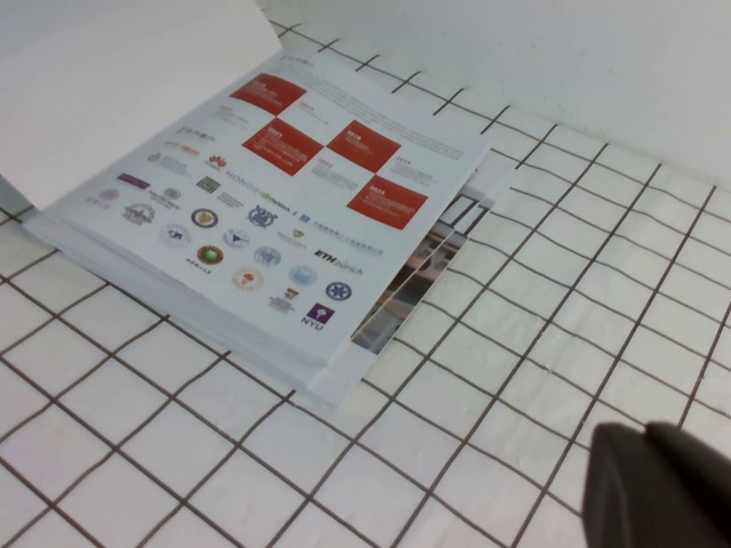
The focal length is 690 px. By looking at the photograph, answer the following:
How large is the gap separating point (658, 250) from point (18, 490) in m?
0.453

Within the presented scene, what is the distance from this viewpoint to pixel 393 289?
463 millimetres

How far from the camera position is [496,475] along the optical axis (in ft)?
1.250

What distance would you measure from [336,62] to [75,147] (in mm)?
256

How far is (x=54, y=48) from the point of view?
45.5 centimetres

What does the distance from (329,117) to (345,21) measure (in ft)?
0.604

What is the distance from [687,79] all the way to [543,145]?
0.121m

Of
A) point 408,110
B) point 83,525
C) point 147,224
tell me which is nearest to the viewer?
point 83,525

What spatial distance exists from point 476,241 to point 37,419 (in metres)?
0.311

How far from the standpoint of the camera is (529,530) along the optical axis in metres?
0.362

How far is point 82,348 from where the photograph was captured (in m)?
0.404

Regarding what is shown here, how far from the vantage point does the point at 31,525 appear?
33.3cm

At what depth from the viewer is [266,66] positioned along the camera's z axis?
0.598 meters

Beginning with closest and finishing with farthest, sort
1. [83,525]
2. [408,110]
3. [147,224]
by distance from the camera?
[83,525]
[147,224]
[408,110]

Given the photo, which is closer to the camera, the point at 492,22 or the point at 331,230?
the point at 331,230

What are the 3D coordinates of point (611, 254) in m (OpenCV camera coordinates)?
(0.185, -0.026, 0.520)

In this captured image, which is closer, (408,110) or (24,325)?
(24,325)

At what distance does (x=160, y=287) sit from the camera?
434mm

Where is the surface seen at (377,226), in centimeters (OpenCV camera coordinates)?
(1.0, -4.5, 49.3)

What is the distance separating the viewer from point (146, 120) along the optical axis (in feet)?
1.669

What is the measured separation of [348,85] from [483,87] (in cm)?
13.8

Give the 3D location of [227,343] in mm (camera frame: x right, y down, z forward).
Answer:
(-82, 33, 418)

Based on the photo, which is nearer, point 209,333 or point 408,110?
point 209,333
